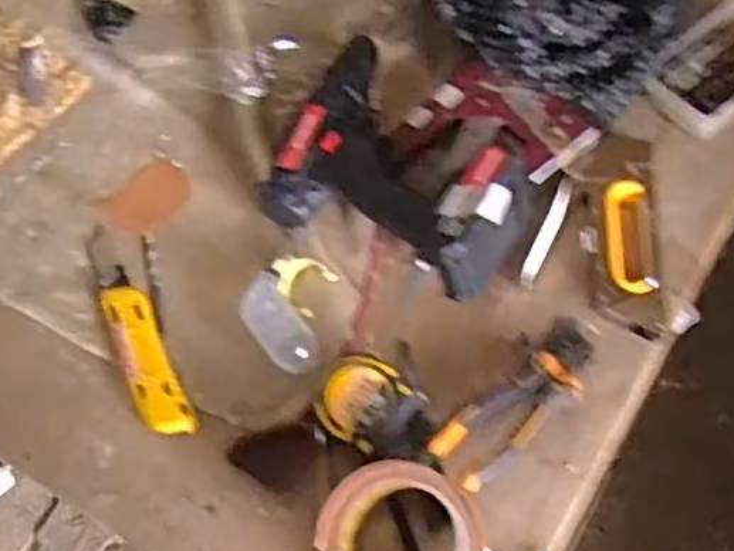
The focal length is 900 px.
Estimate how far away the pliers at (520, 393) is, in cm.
67.4
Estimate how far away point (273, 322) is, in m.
0.675
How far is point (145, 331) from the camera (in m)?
0.689
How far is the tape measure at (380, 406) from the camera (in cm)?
66.1
